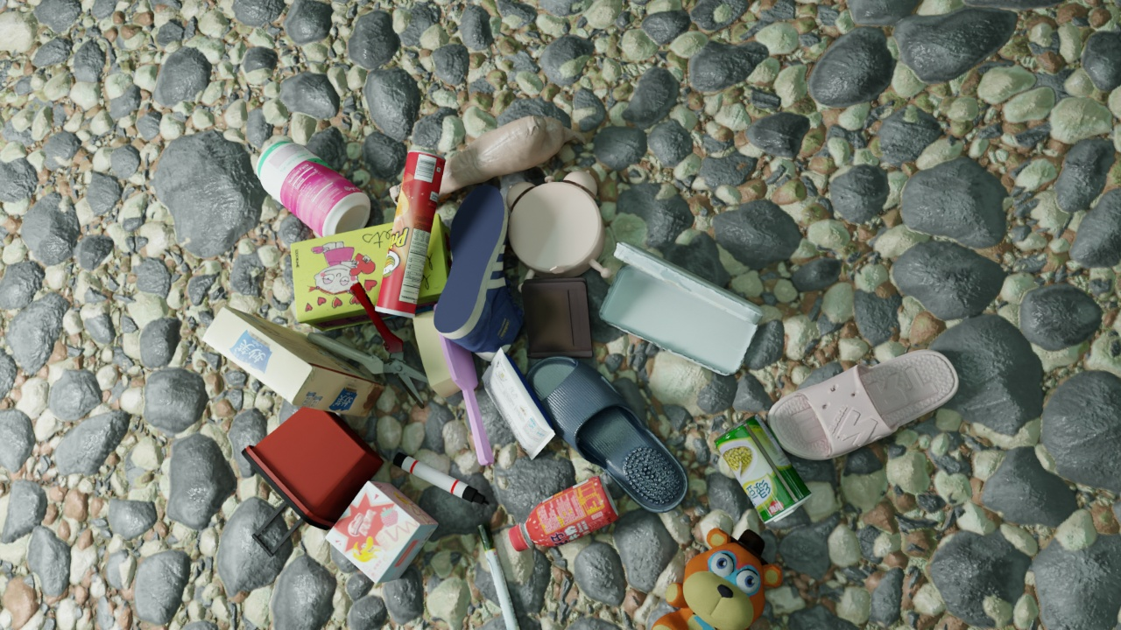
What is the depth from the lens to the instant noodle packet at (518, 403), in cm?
106.0
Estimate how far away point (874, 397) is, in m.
0.96
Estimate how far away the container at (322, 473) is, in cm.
106.6
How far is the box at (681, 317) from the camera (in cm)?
103.8
